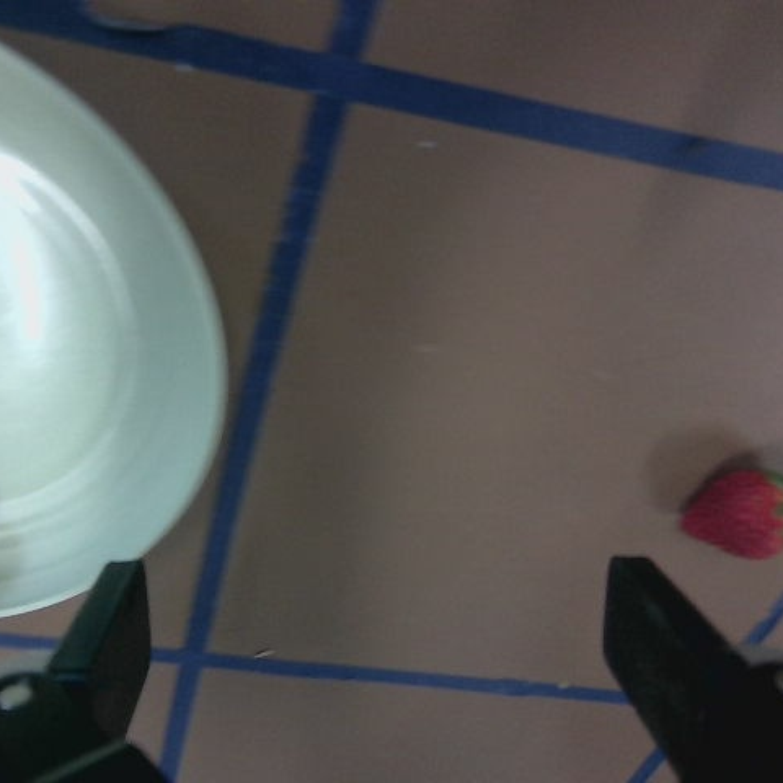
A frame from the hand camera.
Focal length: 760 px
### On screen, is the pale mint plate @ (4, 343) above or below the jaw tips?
Above

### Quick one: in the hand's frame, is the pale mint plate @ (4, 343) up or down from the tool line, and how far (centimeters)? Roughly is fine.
Up by 4 centimeters

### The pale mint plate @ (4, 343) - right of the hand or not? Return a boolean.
False

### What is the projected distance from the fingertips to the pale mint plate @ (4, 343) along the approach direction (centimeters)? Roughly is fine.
6 centimeters

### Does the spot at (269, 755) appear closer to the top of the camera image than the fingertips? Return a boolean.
False

